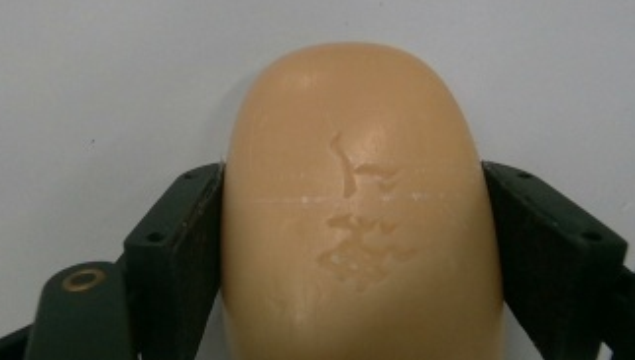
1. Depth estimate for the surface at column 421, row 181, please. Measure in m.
0.078m
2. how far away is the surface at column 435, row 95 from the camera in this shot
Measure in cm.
8.9cm
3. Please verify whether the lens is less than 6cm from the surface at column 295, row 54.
No
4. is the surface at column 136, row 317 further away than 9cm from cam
No
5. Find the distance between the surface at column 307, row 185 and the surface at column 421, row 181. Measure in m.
0.021m
